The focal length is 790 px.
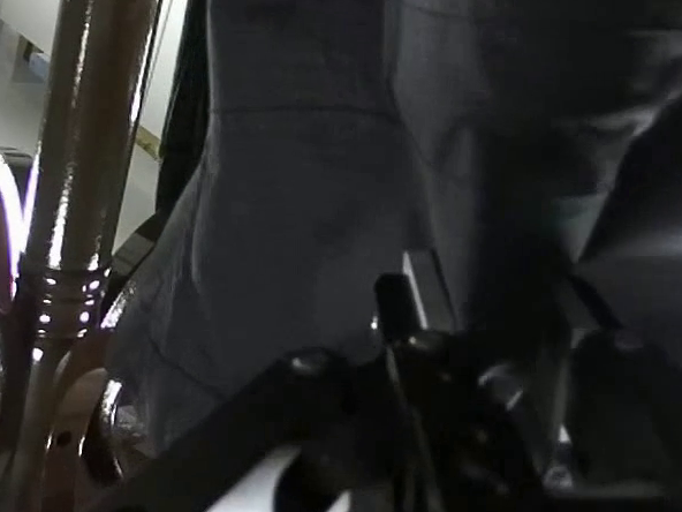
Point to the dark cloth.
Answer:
(316,177)

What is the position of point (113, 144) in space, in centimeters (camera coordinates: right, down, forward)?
(-9.7, -4.8, 33.2)

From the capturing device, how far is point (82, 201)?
339 mm

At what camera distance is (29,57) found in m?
3.48

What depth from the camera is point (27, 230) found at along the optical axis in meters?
0.35

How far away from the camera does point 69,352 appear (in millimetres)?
357

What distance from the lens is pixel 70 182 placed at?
1.100ft

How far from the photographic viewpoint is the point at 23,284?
355 millimetres

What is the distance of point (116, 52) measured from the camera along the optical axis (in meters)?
0.32

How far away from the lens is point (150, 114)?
9.498ft

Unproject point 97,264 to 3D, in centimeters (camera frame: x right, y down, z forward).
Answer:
(-11.0, 0.4, 35.6)
